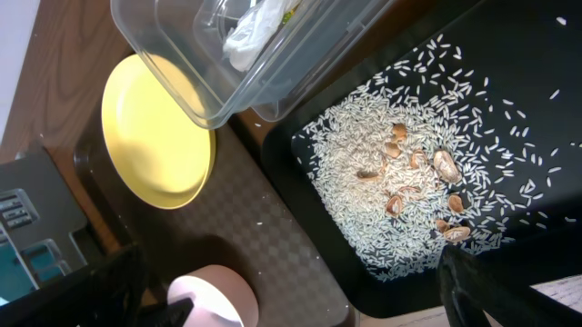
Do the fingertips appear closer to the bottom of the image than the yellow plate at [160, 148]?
Yes.
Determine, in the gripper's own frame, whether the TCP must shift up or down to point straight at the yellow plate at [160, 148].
Down.
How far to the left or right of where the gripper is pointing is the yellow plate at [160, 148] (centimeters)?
16.4 cm to the left.
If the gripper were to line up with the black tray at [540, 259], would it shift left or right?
Right.
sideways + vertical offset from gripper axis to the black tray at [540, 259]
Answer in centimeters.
17.8 cm to the right / 7.8 cm down.
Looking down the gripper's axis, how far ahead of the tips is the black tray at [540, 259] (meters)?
0.090 m.
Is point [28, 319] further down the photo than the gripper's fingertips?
Yes.
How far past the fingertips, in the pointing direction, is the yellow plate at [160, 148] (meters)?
0.274 m.
